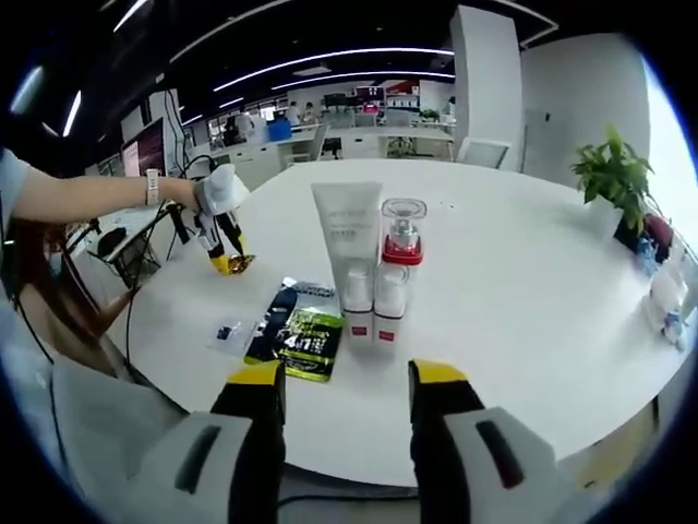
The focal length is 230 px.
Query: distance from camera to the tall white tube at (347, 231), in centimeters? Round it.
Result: 20
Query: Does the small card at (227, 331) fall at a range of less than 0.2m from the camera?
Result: no
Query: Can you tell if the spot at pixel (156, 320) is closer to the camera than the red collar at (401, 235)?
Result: no
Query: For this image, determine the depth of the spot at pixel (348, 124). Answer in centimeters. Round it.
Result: 403
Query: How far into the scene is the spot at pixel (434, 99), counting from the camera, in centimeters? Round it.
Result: 426
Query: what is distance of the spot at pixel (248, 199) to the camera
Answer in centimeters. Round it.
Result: 77
